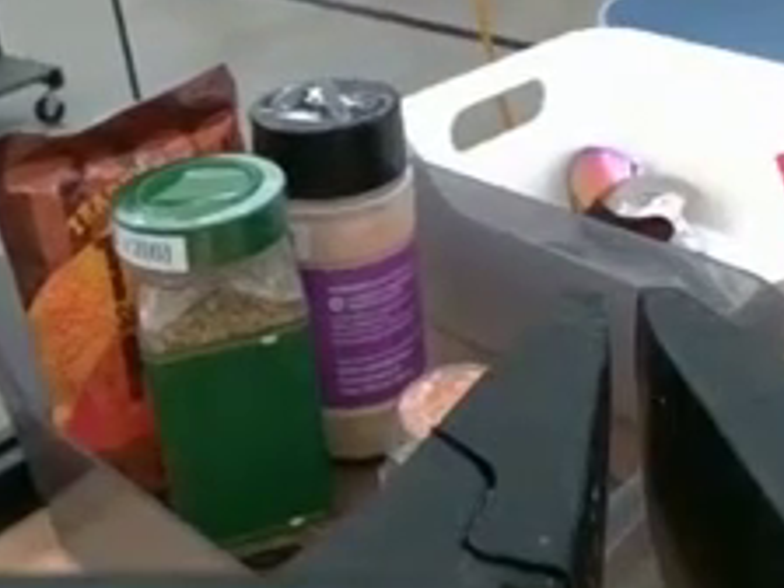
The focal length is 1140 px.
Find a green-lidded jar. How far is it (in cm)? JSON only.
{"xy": [229, 358], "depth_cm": 28.4}
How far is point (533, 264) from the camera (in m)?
0.356
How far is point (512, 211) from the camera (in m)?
0.365
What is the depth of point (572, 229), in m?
0.348
